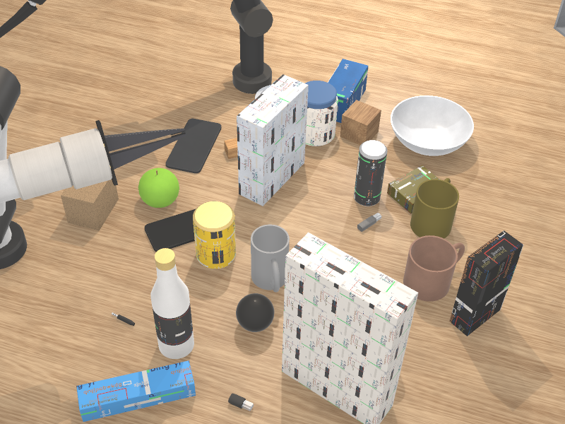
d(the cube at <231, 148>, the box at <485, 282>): 0.62 metres
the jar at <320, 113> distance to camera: 1.66 metres
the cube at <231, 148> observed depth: 1.68 metres
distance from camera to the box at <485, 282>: 1.30 metres
